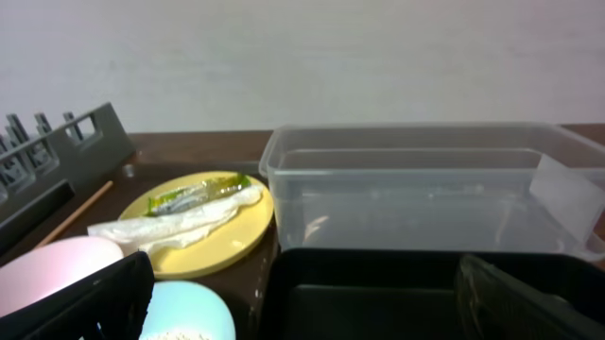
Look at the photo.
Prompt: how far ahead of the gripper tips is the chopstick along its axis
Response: roughly 24.5 centimeters

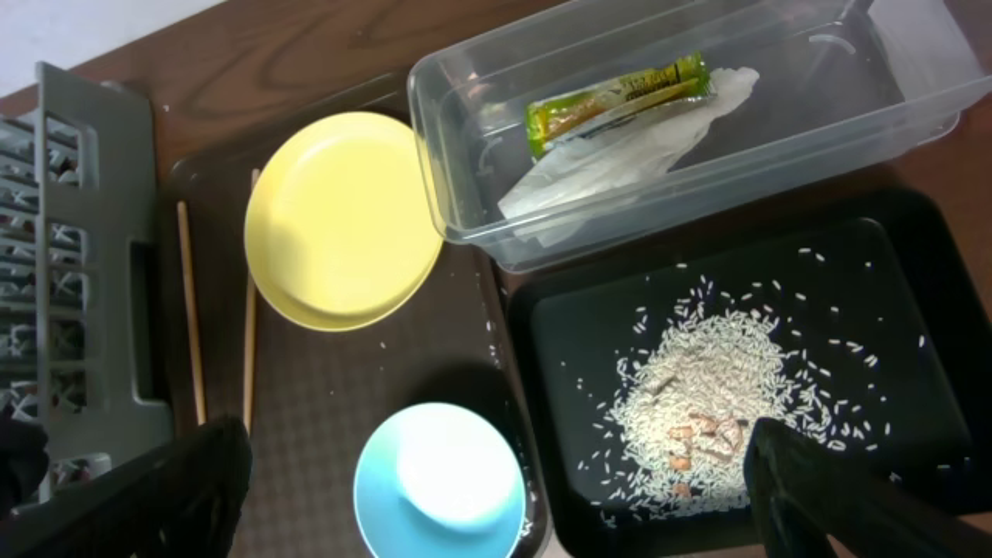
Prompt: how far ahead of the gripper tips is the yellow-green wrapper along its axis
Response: roughly 31.5 centimeters

